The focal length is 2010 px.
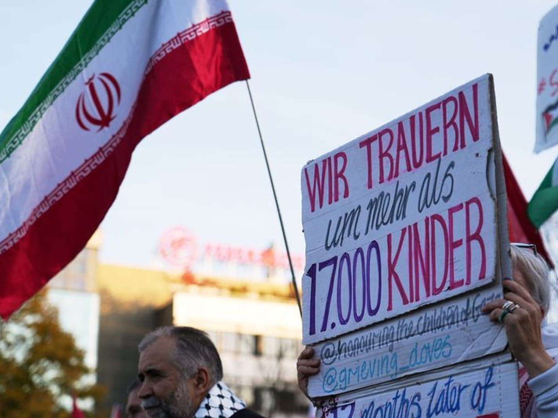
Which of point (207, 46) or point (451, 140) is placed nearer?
point (451, 140)

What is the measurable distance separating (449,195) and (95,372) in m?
45.6

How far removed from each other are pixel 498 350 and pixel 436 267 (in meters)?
0.59

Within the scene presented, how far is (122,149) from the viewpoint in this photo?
10648 mm

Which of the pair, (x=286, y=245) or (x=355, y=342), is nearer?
(x=355, y=342)

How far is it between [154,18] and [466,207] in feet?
17.1

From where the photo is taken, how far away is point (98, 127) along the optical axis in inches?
425

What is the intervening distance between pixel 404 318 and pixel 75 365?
138 ft

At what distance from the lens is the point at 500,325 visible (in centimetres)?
541

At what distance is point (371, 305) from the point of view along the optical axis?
634 centimetres

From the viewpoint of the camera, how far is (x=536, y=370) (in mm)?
5338

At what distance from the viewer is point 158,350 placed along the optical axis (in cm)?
947

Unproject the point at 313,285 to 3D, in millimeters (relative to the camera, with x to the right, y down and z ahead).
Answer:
(117, 258, 6831)

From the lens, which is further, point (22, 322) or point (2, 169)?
point (22, 322)

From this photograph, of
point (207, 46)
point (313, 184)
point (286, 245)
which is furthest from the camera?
point (207, 46)

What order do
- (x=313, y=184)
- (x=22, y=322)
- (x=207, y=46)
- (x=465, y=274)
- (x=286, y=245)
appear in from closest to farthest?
(x=465, y=274), (x=313, y=184), (x=286, y=245), (x=207, y=46), (x=22, y=322)

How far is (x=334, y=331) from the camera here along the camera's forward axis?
657cm

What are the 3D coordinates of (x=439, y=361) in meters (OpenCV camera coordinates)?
(0.46, 0.44, 5.80)

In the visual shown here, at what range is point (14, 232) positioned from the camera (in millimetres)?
11281

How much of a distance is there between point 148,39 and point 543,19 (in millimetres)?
5580

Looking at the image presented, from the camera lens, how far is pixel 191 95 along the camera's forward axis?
34.3ft

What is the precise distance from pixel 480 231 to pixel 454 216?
23 cm

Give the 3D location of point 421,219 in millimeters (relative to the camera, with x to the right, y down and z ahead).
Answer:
(435, 32, 6136)
